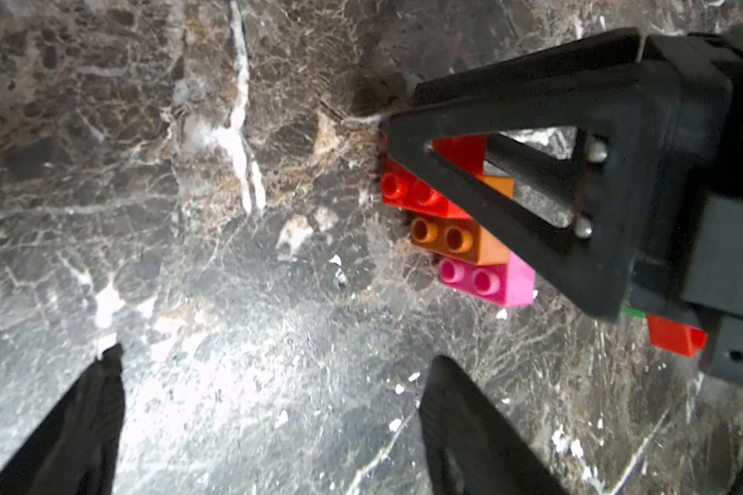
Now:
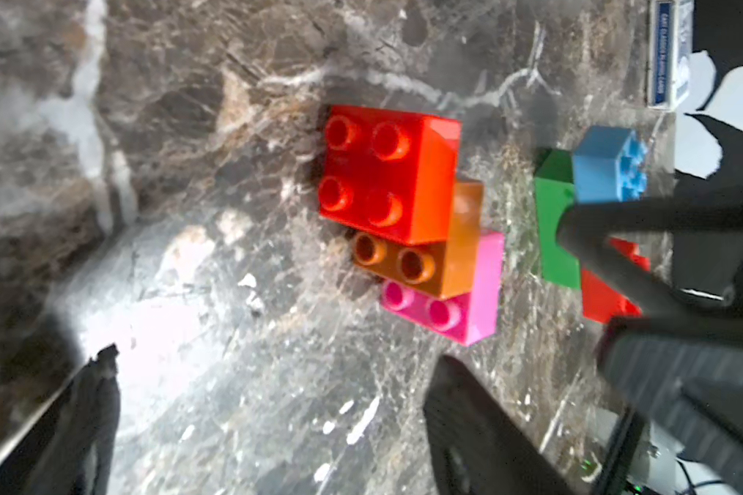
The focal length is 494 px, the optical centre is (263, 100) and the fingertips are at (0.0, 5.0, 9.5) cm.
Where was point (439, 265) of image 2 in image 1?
[475, 239]
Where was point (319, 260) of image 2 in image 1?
[388, 253]
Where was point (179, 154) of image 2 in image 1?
[290, 166]
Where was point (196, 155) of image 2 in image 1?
[300, 168]
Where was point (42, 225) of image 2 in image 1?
[213, 203]
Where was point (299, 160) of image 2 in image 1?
[371, 177]
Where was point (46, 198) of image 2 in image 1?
[215, 187]
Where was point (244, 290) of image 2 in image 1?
[333, 266]
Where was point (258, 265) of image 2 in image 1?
[342, 250]
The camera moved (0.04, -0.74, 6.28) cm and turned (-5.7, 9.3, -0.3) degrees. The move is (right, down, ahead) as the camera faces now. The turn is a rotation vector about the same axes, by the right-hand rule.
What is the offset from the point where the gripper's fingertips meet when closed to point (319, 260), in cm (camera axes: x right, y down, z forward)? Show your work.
In image 1: (388, 253)
Lens distortion: small
Without the rotation = (388, 253) rotated by (5.7, -9.3, 0.3) degrees = (303, 198)
Disparity in y = 198 - 260 = -62 px
Pixels from centre = 198 - 100 = 98 px
Depth = (focal length * move down - pixels from centre * move ahead) / disparity = (494 * (-0.74) - 98 * 6.28) / (-62) = (-365.56 - 615.44) / (-62) = -981 / (-62) = 15.8 cm
Right of the camera: about 1.8 cm
Down from the camera: about 4.8 cm
From the fingertips = (right, down, depth) - fingertips = (1.8, 4.8, 15.8) - (0.0, 5.0, 9.5) = (1.8, -0.2, 6.3) cm
Between the fingers? no
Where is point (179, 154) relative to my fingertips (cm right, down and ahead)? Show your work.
In image 1: (290, 166)
Lens distortion: small
Without the rotation = (290, 166) rotated by (5.7, -9.3, 0.3) degrees = (209, 116)
Disparity in y = 116 - 154 = -38 px
Pixels from centre = 116 - 100 = 16 px
Depth = (focal length * move down - pixels from centre * move ahead) / disparity = (494 * (-0.74) - 16 * 6.28) / (-38) = (-365.56 - 100.48) / (-38) = -466.04 / (-38) = 12.3 cm
Right of the camera = (x - centre x) * depth / focal length = (179 - 263) * 12.3 / 494 = -2.1 cm
Down from the camera = (y - centre y) * depth / focal length = (154 - 100) * 12.3 / 494 = 1.3 cm
From the fingertips = (right, down, depth) - fingertips = (-2.1, 1.3, 12.3) - (0.0, 5.0, 9.5) = (-2.1, -3.7, 2.8) cm
Between the fingers? no
